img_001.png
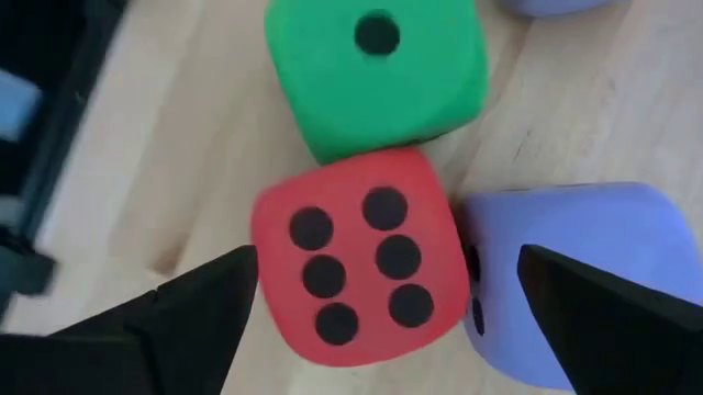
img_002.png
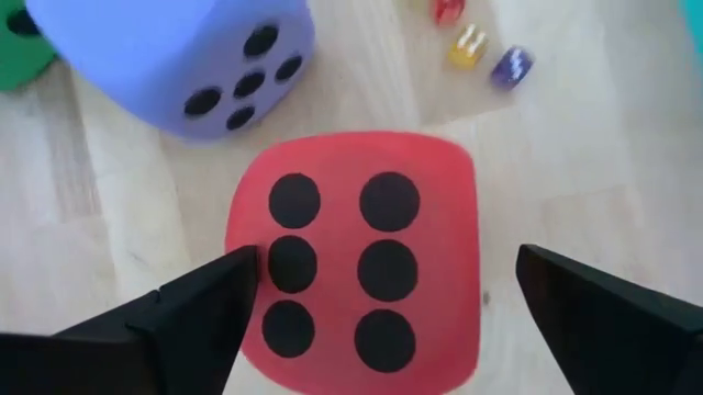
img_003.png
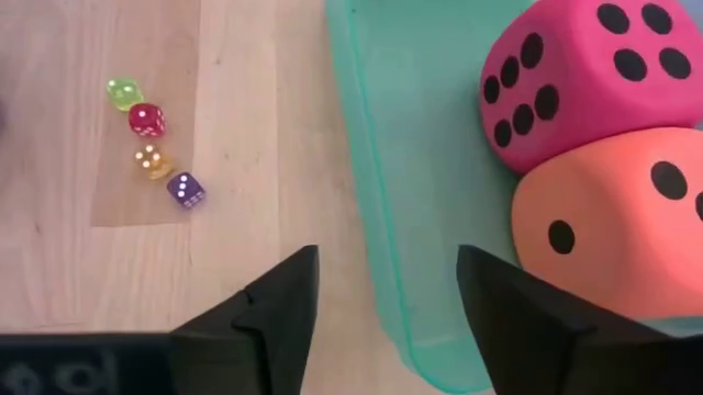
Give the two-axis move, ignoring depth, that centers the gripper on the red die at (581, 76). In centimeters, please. It needs 9.2 centimetres right and 5.2 centimetres up.
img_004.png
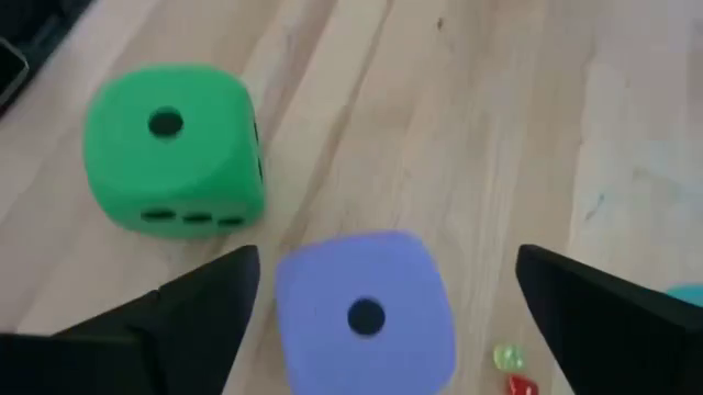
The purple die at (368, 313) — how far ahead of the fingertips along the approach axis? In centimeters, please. Still 3.4 centimetres.
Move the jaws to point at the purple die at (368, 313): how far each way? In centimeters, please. 0.4 centimetres left and 4.6 centimetres down to line up with the purple die at (368, 313).
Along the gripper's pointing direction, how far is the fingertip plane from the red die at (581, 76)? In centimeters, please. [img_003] Around 7.3 centimetres forward.
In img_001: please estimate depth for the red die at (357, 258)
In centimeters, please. About 13.2 centimetres from the camera.
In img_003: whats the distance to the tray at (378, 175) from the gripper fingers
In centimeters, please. 11.4 centimetres.
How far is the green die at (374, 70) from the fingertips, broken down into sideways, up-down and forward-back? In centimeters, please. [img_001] Travel 0.3 centimetres left, 5.4 centimetres up and 4.3 centimetres forward.
